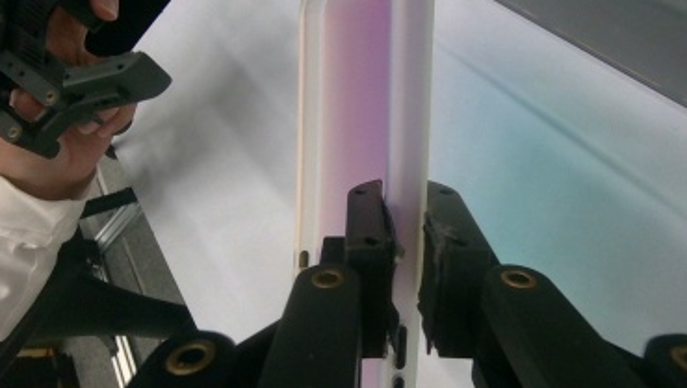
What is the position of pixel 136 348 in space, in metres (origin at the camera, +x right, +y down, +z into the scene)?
(-0.607, 0.453, 1.199)

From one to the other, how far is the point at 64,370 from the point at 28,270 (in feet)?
4.15

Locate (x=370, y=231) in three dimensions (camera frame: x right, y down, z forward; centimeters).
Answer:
(0.6, 0.8, 8.3)

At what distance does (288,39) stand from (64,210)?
0.21m

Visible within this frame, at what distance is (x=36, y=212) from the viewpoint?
0.968 feet

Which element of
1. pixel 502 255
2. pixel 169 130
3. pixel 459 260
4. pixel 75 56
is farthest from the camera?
pixel 169 130

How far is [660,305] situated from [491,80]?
0.14 m

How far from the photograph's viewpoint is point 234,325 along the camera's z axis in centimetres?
27.9

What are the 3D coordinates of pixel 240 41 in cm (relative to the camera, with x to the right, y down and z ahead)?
(-8.8, -13.1, 35.0)

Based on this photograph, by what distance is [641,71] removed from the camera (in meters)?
0.19

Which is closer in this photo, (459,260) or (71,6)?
(459,260)

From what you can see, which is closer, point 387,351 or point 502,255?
point 387,351

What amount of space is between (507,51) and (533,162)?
0.07 metres

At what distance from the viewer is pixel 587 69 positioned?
20.5 centimetres

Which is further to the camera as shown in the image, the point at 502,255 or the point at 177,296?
the point at 177,296

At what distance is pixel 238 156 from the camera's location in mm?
316

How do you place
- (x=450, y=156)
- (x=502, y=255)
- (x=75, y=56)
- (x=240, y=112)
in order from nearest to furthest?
(x=502, y=255) → (x=450, y=156) → (x=75, y=56) → (x=240, y=112)

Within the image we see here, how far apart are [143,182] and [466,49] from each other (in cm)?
29.5

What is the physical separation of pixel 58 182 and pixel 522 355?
0.33 meters

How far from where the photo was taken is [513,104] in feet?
0.72

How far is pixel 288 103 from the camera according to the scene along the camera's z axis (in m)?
0.30

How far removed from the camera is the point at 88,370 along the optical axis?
4.215 feet

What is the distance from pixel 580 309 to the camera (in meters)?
0.18
